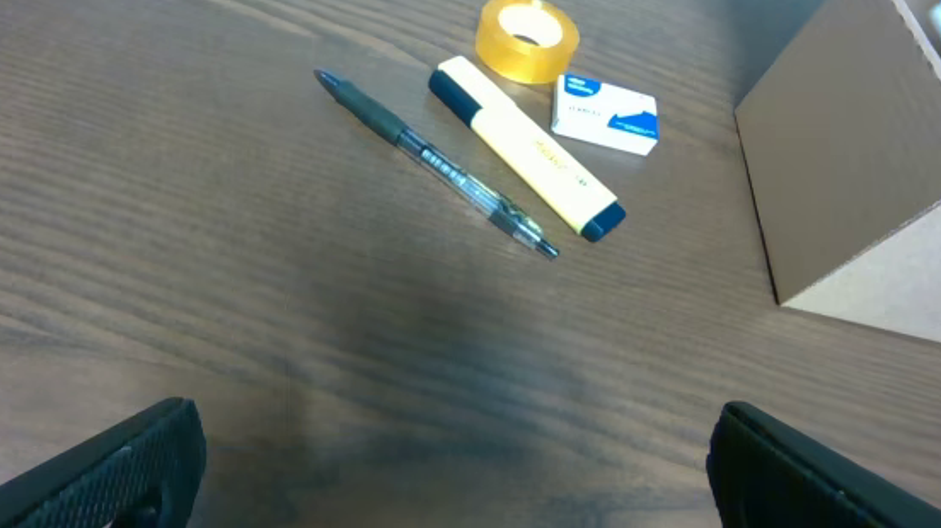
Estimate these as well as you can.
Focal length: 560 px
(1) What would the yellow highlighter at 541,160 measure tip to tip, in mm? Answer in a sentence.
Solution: The longest side of the yellow highlighter at 541,160 is approximately 116 mm.
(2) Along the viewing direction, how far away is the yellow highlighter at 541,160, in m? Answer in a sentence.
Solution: The yellow highlighter at 541,160 lies at roughly 0.255 m from the camera.
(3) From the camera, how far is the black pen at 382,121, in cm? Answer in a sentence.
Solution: Along the camera's viewing axis, the black pen at 382,121 is 25.5 cm out.
